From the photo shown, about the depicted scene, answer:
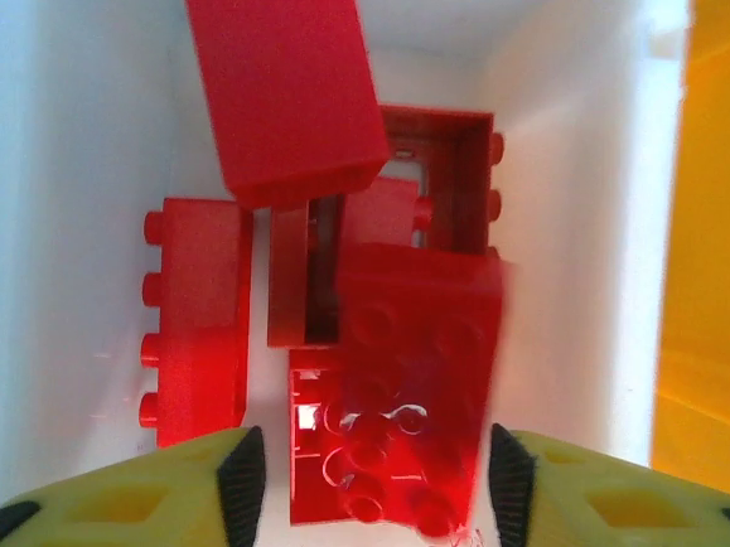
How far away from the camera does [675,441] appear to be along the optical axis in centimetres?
12.8

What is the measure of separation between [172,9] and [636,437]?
0.156m

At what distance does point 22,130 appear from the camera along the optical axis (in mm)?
76

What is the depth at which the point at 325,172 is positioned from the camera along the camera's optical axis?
94 mm

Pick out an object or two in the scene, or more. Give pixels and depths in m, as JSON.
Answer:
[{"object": "red brick", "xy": [416, 363], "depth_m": 0.106}]

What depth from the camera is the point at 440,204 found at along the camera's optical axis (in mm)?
149

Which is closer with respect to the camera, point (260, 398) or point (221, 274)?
point (221, 274)

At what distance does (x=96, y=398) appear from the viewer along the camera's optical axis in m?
0.107

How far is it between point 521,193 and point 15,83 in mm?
109

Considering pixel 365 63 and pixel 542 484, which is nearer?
pixel 542 484

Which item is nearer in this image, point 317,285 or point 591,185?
point 591,185

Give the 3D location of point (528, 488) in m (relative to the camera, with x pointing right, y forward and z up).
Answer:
(0.024, 0.071, -0.032)

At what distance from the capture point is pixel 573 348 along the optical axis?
0.101m

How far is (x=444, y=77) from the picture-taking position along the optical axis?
0.528ft

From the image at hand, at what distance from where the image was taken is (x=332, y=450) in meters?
0.131

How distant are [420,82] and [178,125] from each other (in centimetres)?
7.8

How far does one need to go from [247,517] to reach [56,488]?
31 mm

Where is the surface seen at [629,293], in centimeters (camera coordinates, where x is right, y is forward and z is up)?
(4.9, 9.0, -0.4)
